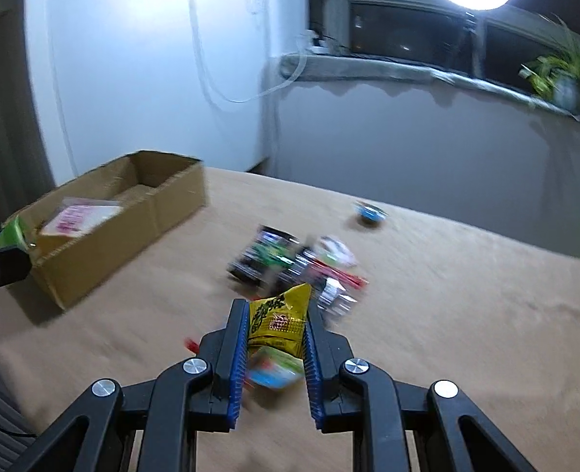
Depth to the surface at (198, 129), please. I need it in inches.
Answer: around 24.2 inches
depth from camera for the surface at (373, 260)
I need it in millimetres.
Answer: around 316 millimetres
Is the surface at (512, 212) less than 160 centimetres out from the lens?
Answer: yes
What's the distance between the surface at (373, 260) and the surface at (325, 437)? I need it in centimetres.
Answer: around 19.8 centimetres
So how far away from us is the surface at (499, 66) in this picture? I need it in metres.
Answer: around 1.009 metres
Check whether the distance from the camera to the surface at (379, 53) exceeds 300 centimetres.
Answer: no
